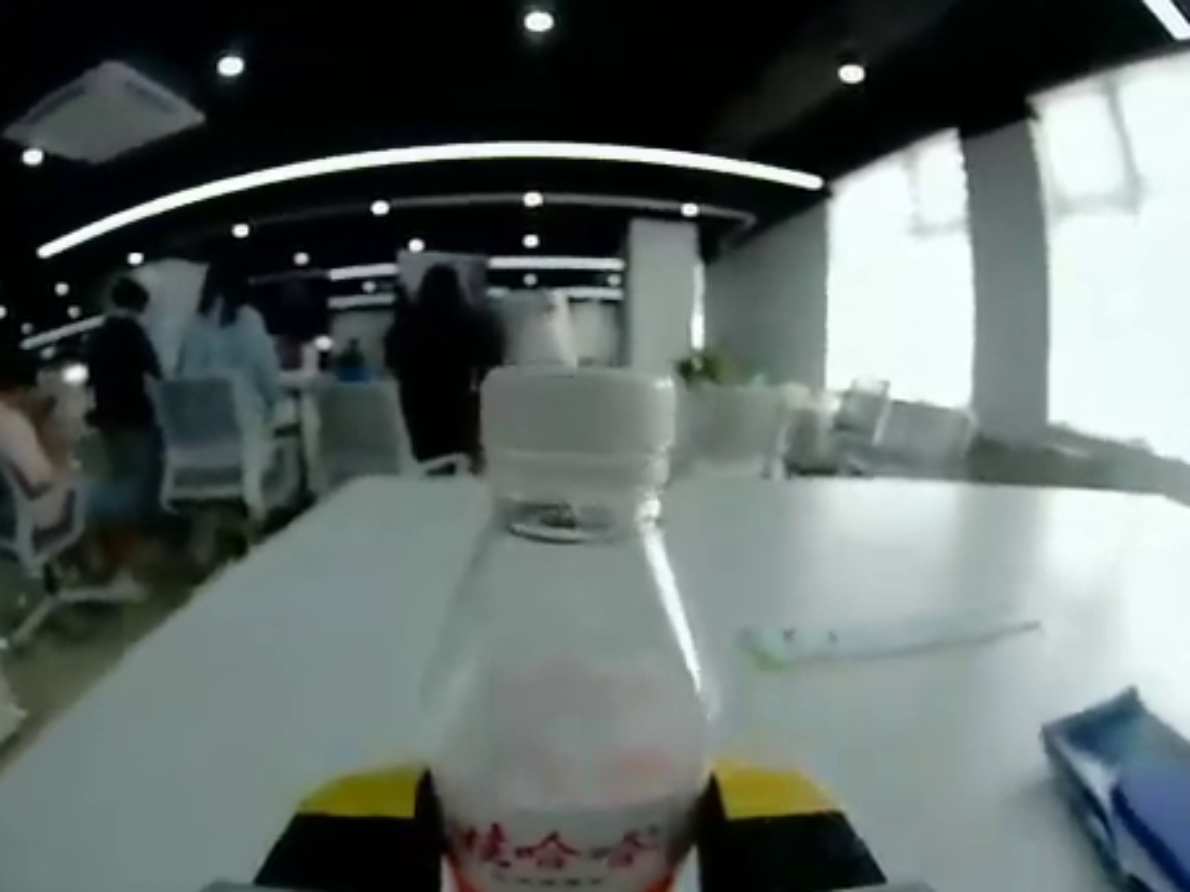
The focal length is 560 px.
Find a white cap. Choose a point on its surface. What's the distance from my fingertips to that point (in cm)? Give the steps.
Where the fingertips would meet: at (551, 745), depth ≈ 12.4 cm
White cap: at (572, 434), depth ≈ 8.2 cm
Ahead = object depth - fingertip depth = 8.2 - 12.4 = -4.2 cm
Right of the fingertips ≈ 0.4 cm
Down from the fingertips ≈ -6.5 cm
Straight-line distance = sqrt(ahead^2 + right^2 + down^2) = sqrt((-4.2)^2 + 0.4^2 + (-6.5)^2) = 7.7 cm
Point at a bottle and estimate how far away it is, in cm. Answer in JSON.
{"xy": [567, 689], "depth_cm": 8.4}
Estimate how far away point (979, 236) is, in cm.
207.6
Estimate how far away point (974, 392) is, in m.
2.367
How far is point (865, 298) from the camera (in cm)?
338.4
